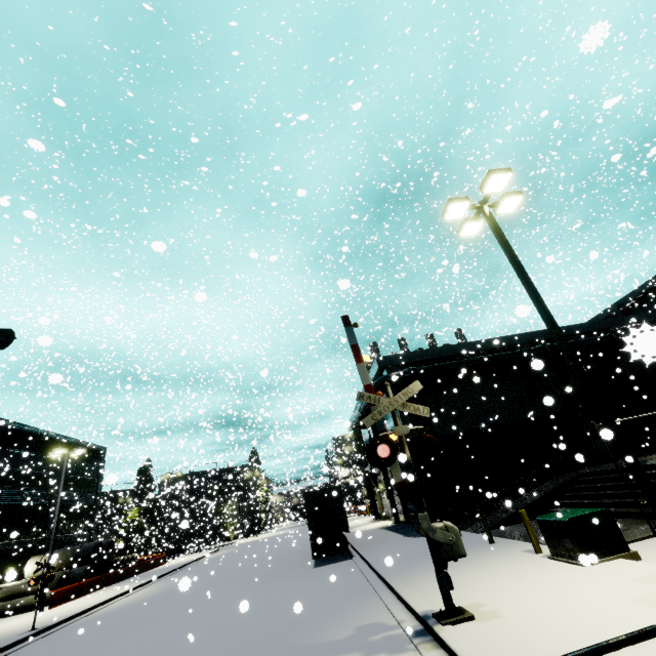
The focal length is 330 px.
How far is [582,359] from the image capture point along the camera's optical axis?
2367 cm

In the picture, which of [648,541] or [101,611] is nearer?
[648,541]

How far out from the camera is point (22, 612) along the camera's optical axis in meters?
23.5

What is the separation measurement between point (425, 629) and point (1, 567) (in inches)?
1544

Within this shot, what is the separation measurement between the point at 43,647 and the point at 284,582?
9.65 meters

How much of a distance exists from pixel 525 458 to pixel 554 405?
4248 mm

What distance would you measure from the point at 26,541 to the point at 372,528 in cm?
3243

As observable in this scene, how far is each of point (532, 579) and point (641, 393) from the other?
18.5m

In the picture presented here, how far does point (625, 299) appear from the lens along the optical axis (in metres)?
34.8

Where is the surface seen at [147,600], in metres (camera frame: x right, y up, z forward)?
(-10.32, -15.52, 18.70)

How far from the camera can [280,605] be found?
11.8 meters

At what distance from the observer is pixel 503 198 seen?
33.2ft

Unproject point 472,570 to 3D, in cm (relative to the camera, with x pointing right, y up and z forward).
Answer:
(434, -730, 988)

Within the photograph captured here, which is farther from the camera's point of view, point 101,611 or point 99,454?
point 99,454

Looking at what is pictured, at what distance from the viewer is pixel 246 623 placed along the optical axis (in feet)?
34.4

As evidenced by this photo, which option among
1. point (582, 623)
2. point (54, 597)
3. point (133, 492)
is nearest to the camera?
point (582, 623)

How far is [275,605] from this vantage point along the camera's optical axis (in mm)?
11891

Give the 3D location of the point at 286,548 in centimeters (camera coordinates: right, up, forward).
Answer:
(-369, -1961, 2912)

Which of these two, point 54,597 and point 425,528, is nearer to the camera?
point 425,528

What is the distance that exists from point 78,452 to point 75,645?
45.2 ft

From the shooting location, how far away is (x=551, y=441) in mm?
21328

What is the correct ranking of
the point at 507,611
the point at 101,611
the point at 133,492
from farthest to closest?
the point at 133,492 → the point at 101,611 → the point at 507,611

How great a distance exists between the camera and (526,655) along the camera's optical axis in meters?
4.98
